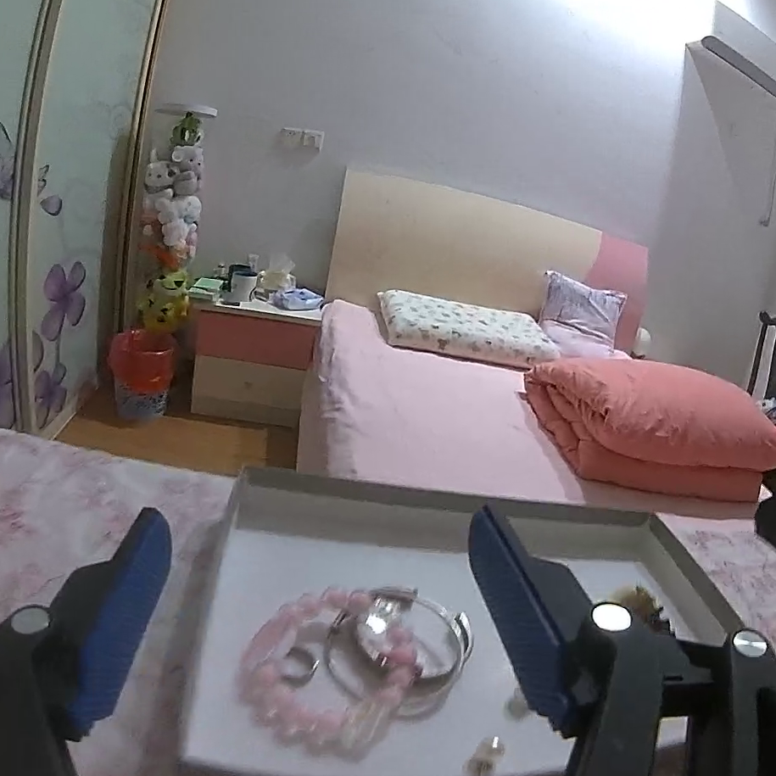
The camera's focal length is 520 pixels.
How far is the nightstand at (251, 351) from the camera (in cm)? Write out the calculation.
Real span ≈ 46.0 cm
Opposite edges: (241, 420), (259, 300)
Apparent span = √((259 − 241)² + (420 − 300)²) = 121 px
Depth = focal length × real span ÷ apparent span = 520 × 46.0 ÷ 121 = 197.7 cm
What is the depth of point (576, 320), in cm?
200.7
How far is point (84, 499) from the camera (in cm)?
30.9
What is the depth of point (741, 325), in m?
2.208
